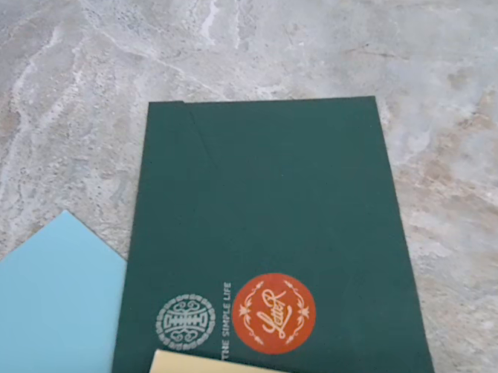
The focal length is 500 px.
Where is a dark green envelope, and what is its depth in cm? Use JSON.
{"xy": [265, 179], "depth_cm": 21.7}
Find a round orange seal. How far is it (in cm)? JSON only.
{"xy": [275, 316], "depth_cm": 18.4}
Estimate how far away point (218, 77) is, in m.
0.253
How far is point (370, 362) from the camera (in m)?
0.176
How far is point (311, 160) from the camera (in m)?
0.224
